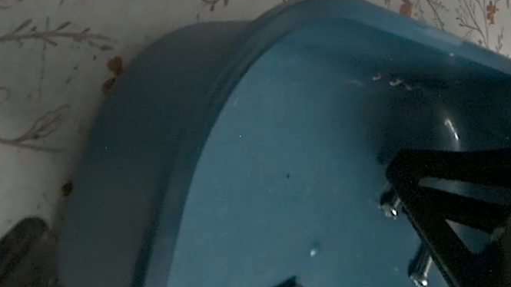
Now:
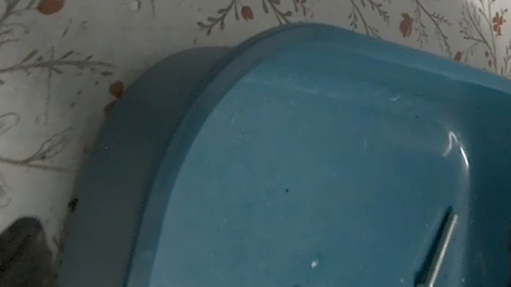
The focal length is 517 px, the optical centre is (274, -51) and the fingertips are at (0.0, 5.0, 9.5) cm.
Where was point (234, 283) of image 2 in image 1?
[233, 272]
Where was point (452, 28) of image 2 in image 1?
[449, 15]
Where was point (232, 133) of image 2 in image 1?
[235, 115]
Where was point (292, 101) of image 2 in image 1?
[296, 83]
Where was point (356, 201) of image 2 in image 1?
[355, 188]
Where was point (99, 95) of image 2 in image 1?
[97, 71]
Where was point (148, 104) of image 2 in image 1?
[157, 80]
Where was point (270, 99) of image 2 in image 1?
[273, 80]
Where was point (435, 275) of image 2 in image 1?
[429, 263]
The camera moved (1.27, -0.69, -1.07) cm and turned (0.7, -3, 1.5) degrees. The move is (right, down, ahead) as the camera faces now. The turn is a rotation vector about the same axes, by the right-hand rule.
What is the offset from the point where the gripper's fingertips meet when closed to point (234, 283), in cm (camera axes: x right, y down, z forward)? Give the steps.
In image 1: (233, 272)
Lens distortion: small
Without the rotation = (233, 272) rotated by (-0.7, 3, -1.5) degrees = (269, 281)
Disparity in x = 269 - 234 = 35 px
Pixels from centre = 269 - 274 = -5 px
Depth = (focal length · move right - pixels from centre · move ahead) / disparity = (517 · 1.27 - (-5) · (-1.07)) / 35 = (656.59 - 5.35) / 35 = 651.24 / 35 = 18.6 cm
Right of the camera ≈ -1.4 cm
Down from the camera ≈ 11.3 cm
Offset = (right, down, depth) - fingertips = (-1.4, 11.3, 18.6) - (0.0, 5.0, 9.5) = (-1.4, 6.3, 9.1) cm
Between the fingers? no
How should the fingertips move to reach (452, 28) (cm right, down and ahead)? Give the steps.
In image 1: (449, 15)
Lens distortion: small
Without the rotation = (449, 15) rotated by (-0.7, 3, -1.5) degrees = (482, 18)
Disparity in x = 482 - 452 = 30 px
Pixels from centre = 482 - 274 = 208 px
Depth = (focal length · move right - pixels from centre · move ahead) / disparity = (517 · 1.27 - 208 · (-1.07)) / 30 = (656.59 - (-222.56)) / 30 = 879.15 / 30 = 29.3 cm
Right of the camera ≈ 10.1 cm
Down from the camera ≈ 4.2 cm
Offset = (right, down, depth) - fingertips = (10.1, 4.2, 29.3) - (0.0, 5.0, 9.5) = (10.1, -0.8, 19.8) cm
Between the fingers? no
